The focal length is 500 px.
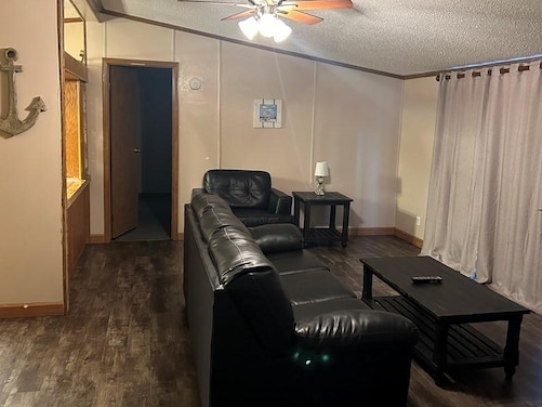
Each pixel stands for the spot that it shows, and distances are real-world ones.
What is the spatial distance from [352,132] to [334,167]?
492 mm

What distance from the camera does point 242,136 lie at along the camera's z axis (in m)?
6.02

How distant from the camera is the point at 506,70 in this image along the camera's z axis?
4270 millimetres

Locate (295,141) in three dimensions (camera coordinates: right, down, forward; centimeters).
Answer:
(31, -77, 618)

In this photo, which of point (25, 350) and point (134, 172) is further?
point (134, 172)

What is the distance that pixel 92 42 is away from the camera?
5452 millimetres

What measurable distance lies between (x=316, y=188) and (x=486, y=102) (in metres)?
2.30

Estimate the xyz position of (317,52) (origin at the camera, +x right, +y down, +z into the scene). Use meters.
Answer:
(0.54, -1.75, 5.70)

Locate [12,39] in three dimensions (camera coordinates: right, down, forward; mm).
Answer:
(-1725, -1096, 3359)

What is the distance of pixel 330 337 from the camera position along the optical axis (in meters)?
2.11

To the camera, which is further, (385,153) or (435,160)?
(385,153)

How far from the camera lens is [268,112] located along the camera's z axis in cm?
604

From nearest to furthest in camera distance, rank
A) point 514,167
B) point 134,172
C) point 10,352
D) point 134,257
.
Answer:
1. point 10,352
2. point 514,167
3. point 134,257
4. point 134,172

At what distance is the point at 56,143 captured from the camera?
3.53m

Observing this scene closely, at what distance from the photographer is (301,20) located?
3.35 meters

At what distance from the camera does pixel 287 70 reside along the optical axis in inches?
237

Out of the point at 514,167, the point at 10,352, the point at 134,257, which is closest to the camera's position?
the point at 10,352

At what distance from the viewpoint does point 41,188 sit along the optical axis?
140 inches

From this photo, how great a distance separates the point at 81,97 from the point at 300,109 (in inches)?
98.2

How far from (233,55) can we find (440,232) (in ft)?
10.2

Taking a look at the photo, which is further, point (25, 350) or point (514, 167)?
point (514, 167)

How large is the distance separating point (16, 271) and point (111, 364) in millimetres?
1169

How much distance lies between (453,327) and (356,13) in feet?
8.04
